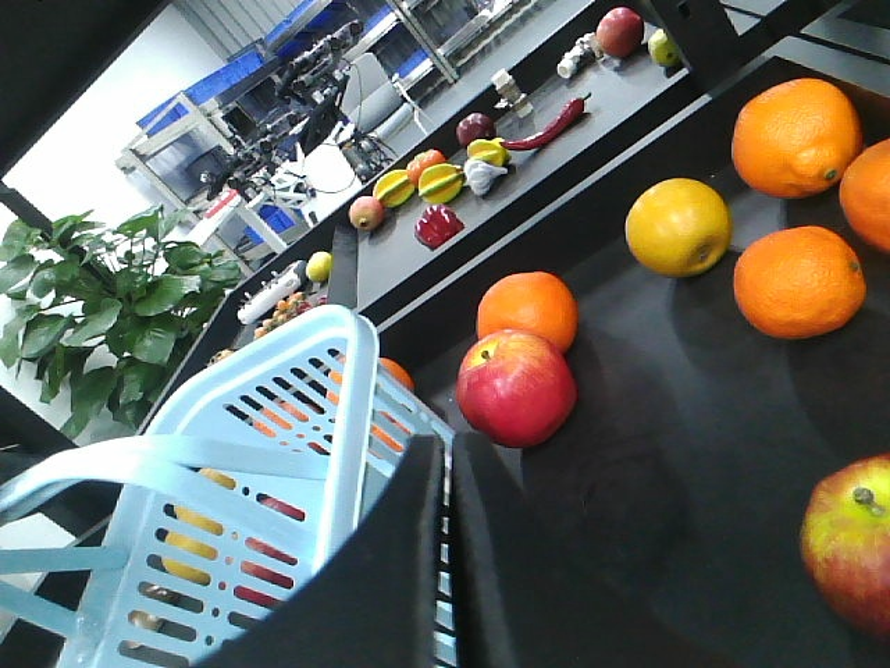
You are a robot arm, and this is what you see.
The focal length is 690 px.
How far should you strafe to line up with the pinkish-red apple at pixel [844, 532], in inches? No need to be exact. -> Roughly 6 inches to the right.
In which direction and by how much should the end effector translate sideways to align with the dark red apple at pixel [518, 390], in inches? No need to be exact. -> For the dark red apple at pixel [518, 390]: 2 inches to the right.
On which side, left or right, of the fingers is the basket at pixel [292, 409]? -> Easy: left.
The pinkish-red apple at pixel [844, 532]: how far in front of the fingers, along the direction the hand points, in inches? No need to be exact. -> Estimated 5 inches.
How deep is the basket at pixel [292, 409] relative to the fingertips, in the gripper's pointing direction, in inches? No need to be exact. -> 13 inches along the approach axis.
